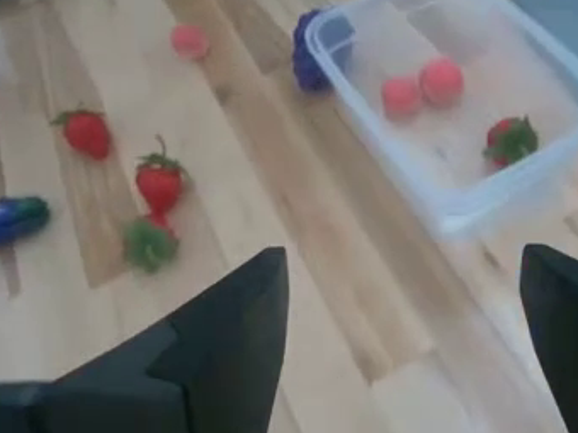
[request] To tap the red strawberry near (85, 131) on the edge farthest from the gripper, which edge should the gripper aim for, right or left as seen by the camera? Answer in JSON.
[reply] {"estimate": "left"}
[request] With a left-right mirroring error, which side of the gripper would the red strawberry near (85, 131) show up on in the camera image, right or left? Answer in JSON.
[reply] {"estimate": "right"}
